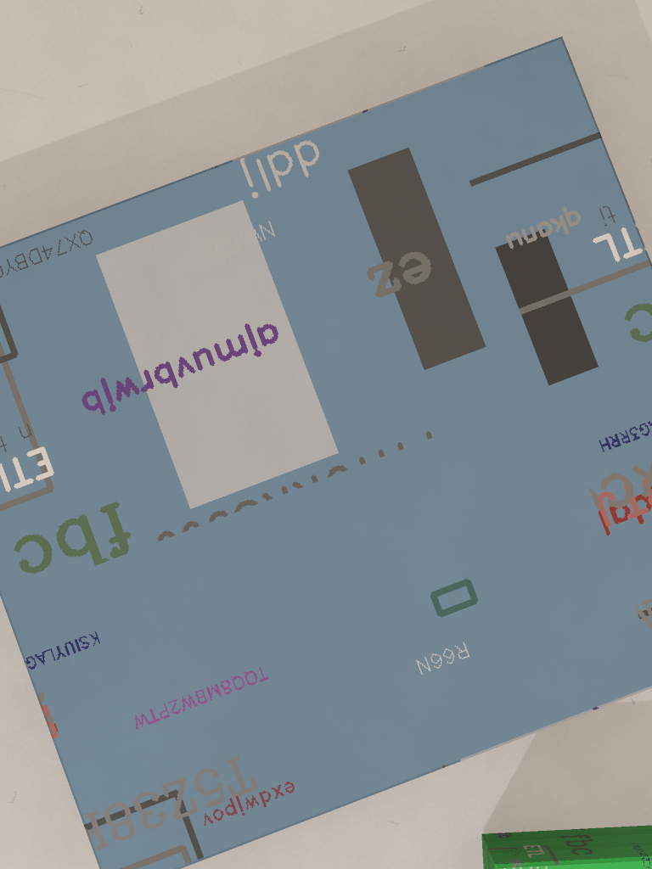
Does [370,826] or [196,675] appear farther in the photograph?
[370,826]

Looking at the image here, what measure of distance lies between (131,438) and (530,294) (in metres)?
0.113

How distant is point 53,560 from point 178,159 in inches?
4.76

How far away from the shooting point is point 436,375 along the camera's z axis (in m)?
0.306

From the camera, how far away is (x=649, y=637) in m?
0.303

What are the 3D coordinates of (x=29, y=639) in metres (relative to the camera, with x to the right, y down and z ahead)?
(-0.078, 0.054, 0.303)

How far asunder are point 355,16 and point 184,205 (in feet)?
0.268

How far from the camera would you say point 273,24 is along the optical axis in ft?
1.103

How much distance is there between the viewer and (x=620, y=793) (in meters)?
0.326

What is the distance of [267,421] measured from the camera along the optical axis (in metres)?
0.306

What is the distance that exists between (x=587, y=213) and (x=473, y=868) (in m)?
0.185

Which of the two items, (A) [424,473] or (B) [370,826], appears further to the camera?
(B) [370,826]

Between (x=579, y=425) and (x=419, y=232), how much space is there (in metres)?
0.067

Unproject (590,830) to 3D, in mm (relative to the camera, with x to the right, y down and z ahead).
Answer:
(74, 111, 323)

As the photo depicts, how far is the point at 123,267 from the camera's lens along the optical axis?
1.009ft

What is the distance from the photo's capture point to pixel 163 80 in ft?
1.101

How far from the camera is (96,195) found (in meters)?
0.334

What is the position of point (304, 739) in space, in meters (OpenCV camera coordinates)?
(-0.006, 0.080, 0.302)

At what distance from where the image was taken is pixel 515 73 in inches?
12.20

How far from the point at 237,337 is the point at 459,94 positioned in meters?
0.089

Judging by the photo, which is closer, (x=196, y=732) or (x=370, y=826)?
(x=196, y=732)
